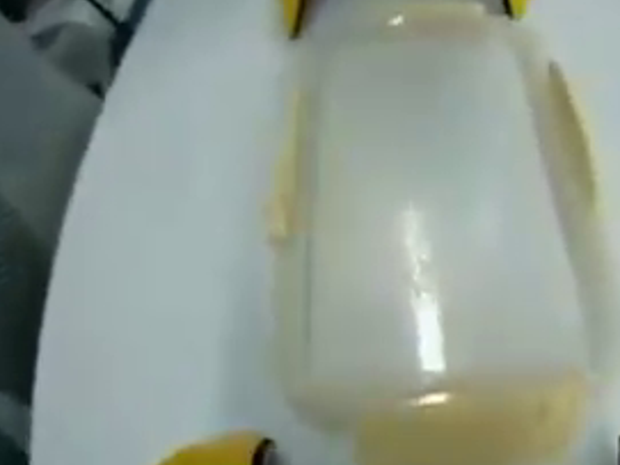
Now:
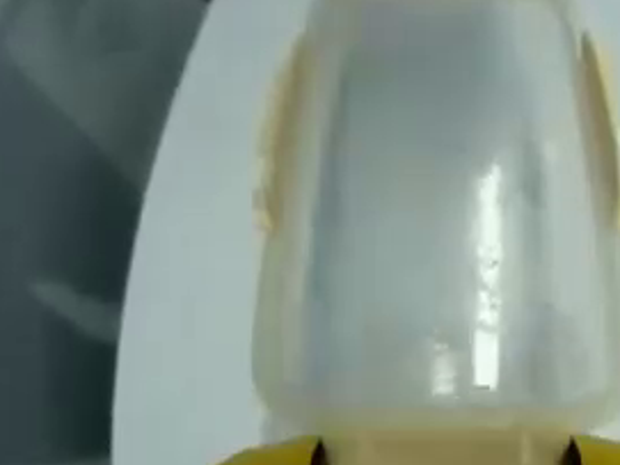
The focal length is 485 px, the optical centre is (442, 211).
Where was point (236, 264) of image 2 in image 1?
out of view
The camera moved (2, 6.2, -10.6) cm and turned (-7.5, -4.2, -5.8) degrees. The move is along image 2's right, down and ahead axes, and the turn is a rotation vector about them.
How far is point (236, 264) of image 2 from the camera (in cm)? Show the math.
Same point in image 1: out of view, so can't triangulate
Estimated depth: about 23.0 cm
